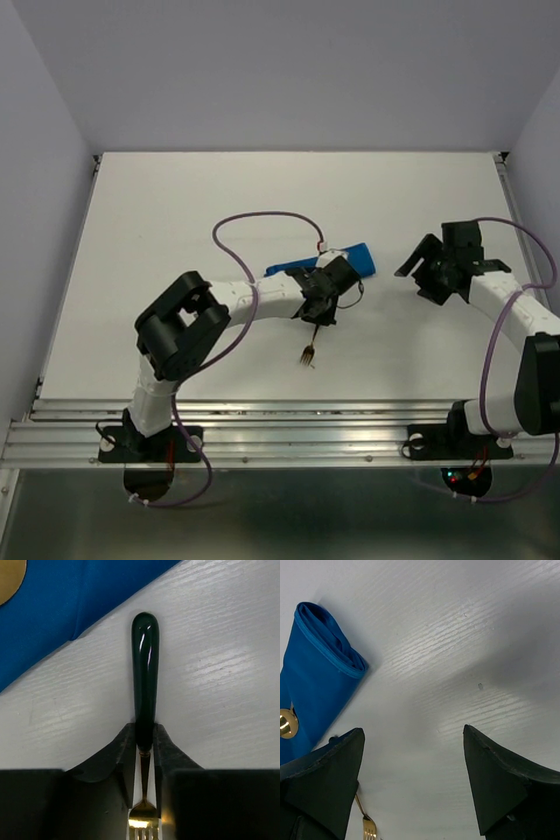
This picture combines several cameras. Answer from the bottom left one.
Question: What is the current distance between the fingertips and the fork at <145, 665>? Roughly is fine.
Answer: 4 cm.

